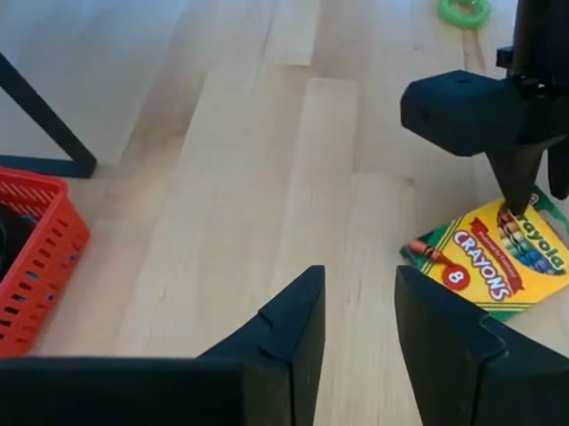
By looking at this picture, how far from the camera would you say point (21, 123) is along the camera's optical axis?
0.351 m

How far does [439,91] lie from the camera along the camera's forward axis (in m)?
0.183

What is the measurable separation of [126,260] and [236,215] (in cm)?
8.1

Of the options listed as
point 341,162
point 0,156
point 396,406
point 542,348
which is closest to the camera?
point 542,348

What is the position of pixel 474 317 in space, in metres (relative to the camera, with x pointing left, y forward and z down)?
(-0.037, 0.070, 0.020)

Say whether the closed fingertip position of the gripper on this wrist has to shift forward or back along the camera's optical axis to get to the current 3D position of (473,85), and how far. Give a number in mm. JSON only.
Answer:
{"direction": "forward", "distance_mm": 70}

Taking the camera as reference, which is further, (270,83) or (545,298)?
(270,83)

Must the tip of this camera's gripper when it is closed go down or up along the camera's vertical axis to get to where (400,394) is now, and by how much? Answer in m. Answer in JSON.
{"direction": "down", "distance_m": 0.086}

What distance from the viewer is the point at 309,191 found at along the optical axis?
287 mm

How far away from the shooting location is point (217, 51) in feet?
1.212

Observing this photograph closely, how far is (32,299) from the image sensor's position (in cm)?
24.3

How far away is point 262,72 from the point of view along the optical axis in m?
0.351

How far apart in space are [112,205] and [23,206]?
2.10 inches

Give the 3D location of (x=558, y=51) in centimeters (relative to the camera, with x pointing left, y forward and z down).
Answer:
(-13.7, 17.8, -8.1)

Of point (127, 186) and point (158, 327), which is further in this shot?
point (127, 186)

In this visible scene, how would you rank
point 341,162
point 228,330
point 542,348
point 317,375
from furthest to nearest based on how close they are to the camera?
point 341,162 → point 228,330 → point 317,375 → point 542,348

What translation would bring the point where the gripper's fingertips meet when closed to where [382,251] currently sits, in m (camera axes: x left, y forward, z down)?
(-0.046, 0.150, 0.006)

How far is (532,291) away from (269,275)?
0.169 m

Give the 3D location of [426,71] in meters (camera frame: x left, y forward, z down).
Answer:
(-0.127, 0.332, -0.127)

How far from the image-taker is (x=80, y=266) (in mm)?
280

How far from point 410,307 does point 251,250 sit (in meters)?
0.190

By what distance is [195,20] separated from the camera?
394mm

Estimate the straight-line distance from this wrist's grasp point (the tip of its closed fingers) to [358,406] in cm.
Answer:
14.4

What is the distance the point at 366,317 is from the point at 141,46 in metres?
0.328

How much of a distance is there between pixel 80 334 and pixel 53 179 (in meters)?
0.099

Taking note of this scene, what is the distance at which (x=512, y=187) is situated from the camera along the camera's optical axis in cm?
23.3

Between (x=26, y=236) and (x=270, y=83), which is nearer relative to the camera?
(x=26, y=236)
